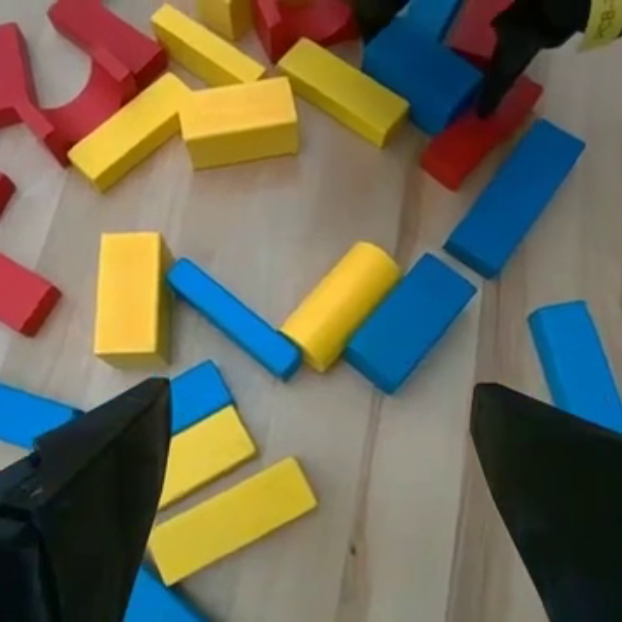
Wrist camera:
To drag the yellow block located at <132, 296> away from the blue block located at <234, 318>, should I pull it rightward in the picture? no
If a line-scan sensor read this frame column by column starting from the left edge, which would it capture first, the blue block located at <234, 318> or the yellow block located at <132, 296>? the yellow block
